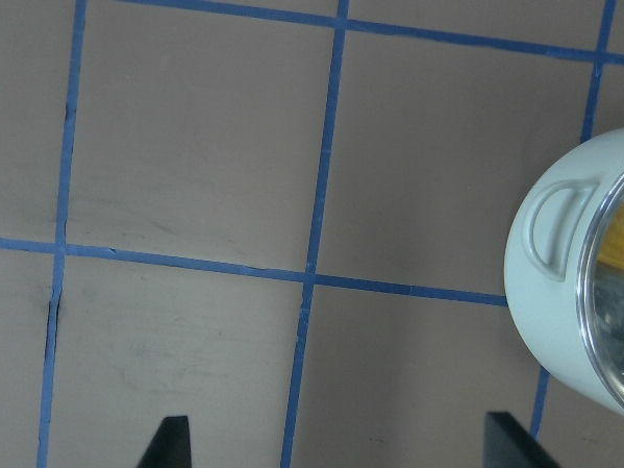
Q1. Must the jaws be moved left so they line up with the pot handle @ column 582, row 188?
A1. No

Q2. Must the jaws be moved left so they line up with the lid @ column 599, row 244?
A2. No

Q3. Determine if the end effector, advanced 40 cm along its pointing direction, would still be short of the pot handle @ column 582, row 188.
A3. No

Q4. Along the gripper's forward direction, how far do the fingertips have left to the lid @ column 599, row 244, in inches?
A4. 7.1 in

